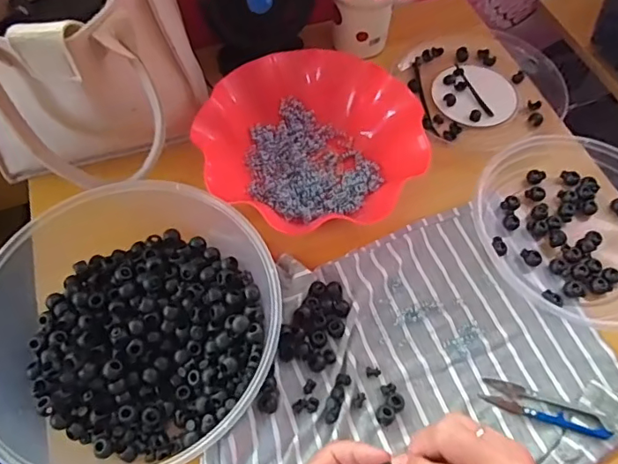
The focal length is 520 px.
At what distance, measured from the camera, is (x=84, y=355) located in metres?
0.409

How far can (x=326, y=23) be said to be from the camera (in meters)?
0.642

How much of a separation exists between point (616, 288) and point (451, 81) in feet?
0.964

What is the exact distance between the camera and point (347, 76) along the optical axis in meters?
0.578

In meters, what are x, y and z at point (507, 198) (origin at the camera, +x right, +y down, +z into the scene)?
(0.202, -0.034, 0.528)

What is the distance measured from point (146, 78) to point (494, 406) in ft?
1.313

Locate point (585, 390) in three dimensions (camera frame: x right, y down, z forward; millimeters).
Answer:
(235, 134, 446)

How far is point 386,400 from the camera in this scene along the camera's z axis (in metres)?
0.434

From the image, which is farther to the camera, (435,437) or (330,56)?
(330,56)

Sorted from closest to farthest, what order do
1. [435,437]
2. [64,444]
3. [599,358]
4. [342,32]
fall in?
[435,437], [64,444], [599,358], [342,32]

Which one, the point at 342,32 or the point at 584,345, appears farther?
the point at 342,32

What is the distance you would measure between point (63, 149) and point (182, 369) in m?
0.249

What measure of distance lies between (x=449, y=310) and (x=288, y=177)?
20.7 cm

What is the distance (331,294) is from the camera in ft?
1.566

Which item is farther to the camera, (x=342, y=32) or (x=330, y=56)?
(x=342, y=32)

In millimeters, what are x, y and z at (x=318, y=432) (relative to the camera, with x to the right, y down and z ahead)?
(8, 164, 426)

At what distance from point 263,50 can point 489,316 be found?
1.281ft

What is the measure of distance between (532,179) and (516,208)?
0.156 ft

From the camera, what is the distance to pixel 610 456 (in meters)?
0.423

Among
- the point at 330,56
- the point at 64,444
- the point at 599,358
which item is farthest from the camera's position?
the point at 330,56

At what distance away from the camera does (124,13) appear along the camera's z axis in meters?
0.388

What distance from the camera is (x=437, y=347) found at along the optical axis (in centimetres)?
46.3

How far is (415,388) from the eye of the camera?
44.8cm
